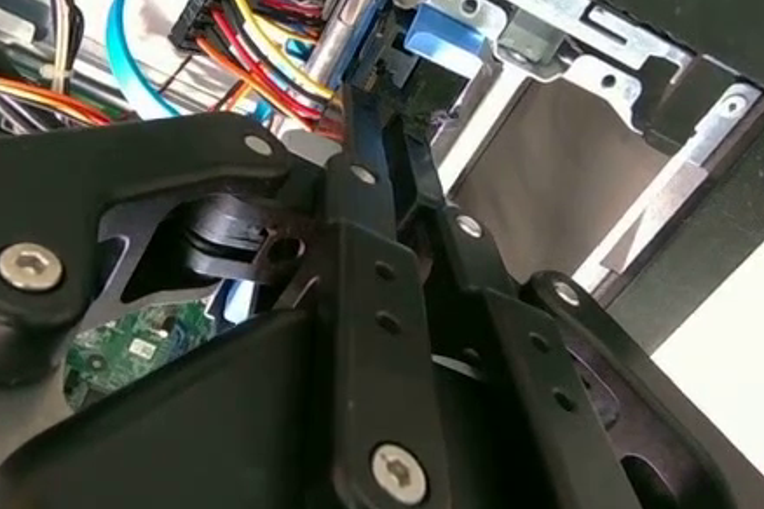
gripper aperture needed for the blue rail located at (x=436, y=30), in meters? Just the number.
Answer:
0.010
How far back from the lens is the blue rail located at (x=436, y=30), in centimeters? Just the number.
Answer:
14.8
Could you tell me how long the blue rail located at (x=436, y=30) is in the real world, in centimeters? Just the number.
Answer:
1.7
